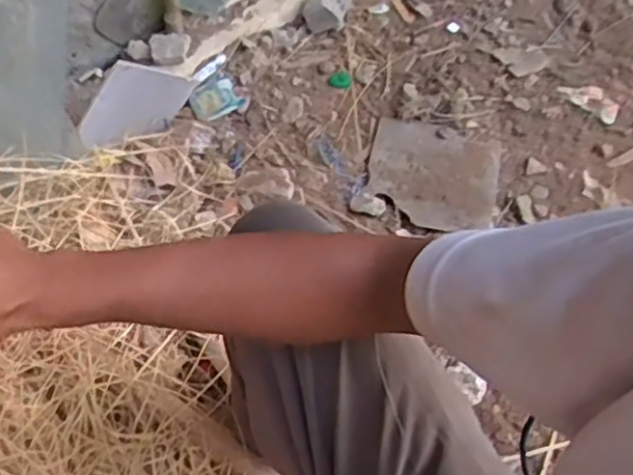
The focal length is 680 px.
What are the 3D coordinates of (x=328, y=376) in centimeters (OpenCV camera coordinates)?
(0.8, 10.7, 52.2)

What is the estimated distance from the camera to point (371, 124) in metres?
1.249

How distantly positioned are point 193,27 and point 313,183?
39.1cm

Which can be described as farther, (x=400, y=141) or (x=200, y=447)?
(x=400, y=141)

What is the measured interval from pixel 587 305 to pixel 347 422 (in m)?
0.251

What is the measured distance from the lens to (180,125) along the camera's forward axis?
3.758ft

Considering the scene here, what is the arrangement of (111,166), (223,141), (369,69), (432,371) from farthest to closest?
(369,69)
(223,141)
(111,166)
(432,371)

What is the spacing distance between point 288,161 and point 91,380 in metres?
0.524

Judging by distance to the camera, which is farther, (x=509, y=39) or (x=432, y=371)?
(x=509, y=39)

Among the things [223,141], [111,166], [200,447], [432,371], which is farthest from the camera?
[223,141]

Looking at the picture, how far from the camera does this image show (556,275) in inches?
13.68

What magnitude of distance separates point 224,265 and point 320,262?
0.064 metres

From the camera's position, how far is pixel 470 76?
1299 mm

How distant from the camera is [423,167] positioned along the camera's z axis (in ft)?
3.901

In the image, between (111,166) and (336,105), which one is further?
(336,105)

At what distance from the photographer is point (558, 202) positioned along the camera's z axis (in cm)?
119.1

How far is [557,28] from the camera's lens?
144.5 centimetres

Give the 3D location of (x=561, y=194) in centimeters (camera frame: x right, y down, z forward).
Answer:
(40.1, -7.0, 120.2)

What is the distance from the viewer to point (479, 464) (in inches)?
21.20

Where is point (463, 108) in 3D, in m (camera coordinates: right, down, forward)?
(0.253, -0.226, 1.253)

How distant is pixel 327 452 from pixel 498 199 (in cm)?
74.2

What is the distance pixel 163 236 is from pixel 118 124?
232mm

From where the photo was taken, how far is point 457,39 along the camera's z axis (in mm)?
1350
